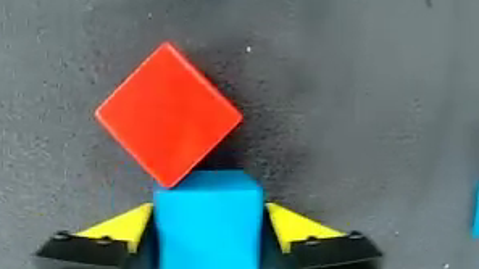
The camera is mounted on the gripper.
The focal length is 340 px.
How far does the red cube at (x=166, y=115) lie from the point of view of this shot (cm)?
8.9 cm.

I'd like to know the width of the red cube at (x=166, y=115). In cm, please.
3.0 cm.

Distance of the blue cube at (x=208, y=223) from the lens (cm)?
8.7 cm.

